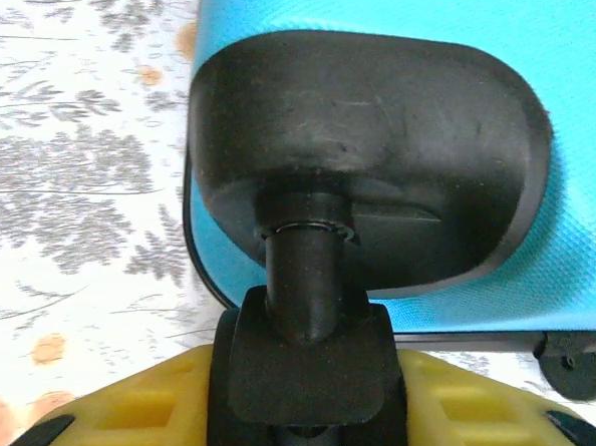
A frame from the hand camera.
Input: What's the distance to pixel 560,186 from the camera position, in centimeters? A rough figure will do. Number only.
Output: 8
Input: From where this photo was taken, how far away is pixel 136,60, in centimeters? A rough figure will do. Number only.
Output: 30
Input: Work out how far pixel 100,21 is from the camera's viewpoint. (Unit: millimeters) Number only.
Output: 304
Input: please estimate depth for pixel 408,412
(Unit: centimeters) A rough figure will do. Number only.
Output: 7
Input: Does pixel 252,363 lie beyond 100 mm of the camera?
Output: no
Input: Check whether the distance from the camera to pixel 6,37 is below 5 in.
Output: no
